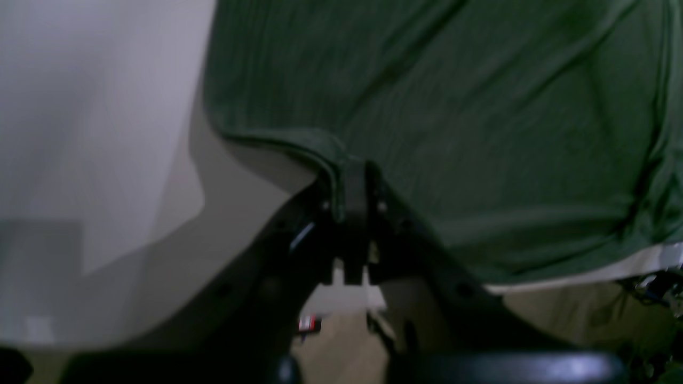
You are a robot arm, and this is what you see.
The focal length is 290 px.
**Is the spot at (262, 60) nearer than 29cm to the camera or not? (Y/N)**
Y

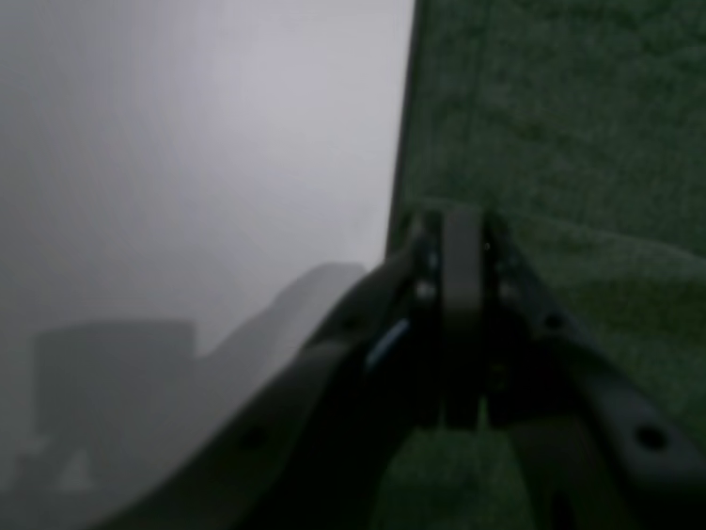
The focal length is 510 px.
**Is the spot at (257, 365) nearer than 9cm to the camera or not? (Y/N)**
N

